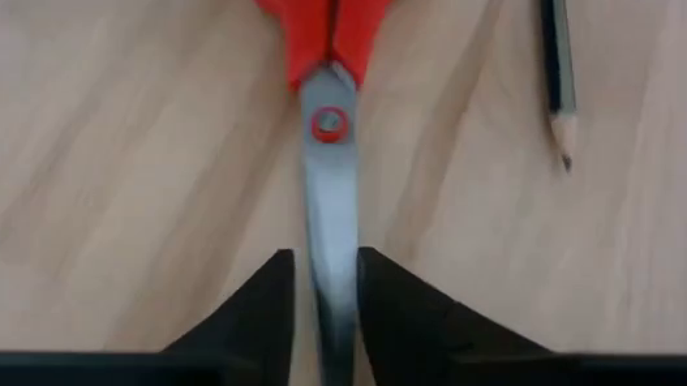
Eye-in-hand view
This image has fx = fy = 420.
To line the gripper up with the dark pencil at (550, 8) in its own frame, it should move 3.1 inches right and 2.5 inches up.
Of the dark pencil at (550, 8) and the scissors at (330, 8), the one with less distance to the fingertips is the scissors.
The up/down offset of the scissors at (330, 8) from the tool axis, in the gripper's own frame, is 2.5 inches up.
